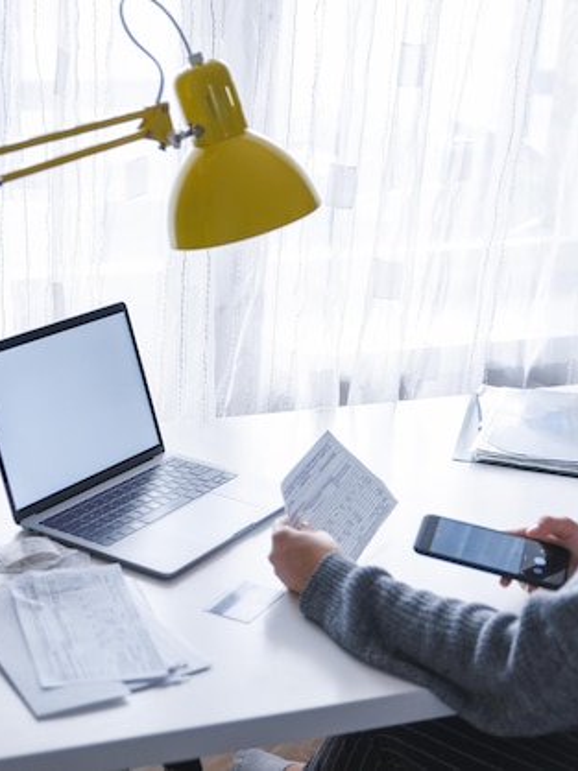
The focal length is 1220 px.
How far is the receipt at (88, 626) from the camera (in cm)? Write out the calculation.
Edges: (11, 581), (167, 676)
Real size ≈ 18.4 cm
Size in pixels = √((167 - 11)² + (676 - 581)²) = 183 px
Distance from the camera = focal length · real size / size in pixels = 1220 · 18.4 / 183 = 122.7 cm
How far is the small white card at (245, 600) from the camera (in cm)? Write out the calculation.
Edges: (207, 610), (284, 590)
Real size ≈ 8.5 cm
Size in pixels = √((284 - 207)² + (610 - 590)²) = 80 px
Distance from the camera = focal length · real size / size in pixels = 1220 · 8.5 / 80 = 129.6 cm
